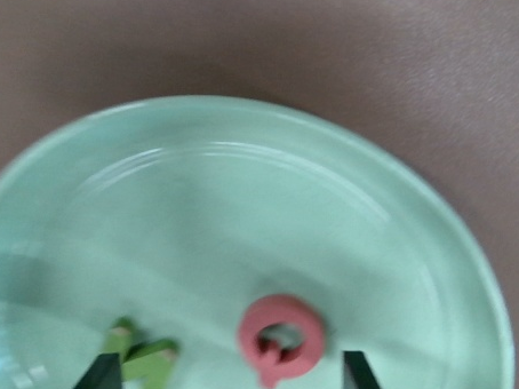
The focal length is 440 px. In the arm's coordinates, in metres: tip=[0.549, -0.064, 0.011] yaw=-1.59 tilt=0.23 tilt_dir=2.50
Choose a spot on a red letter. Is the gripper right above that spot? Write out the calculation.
Red letter: at (281, 338)
Where the gripper would land: (237, 346)
Gap right in the image ≈ 0.018 m
Gap up in the image ≈ 0.005 m
Image right, in the arm's axes = (cos(yaw), sin(yaw)) = (cos(-1.59), sin(-1.59)) = (-0.019, -1.000)
Image up, in the arm's axes = (-sin(yaw), cos(yaw)) = (1.000, -0.019)
Move = gap right × image right + gap up × image up = 0.018 × (-0.019, -1.000) + 0.005 × (1.000, -0.019) = (0.005, -0.018) m
Target = tip + move = (0.549, -0.064) + (0.005, -0.018) = (0.554, -0.082) m
Distance to move = √(0.005² + (-0.018)²) = 0.019 m
Lined up (within 0.02 m)? 0.019 < 0.02, so yes
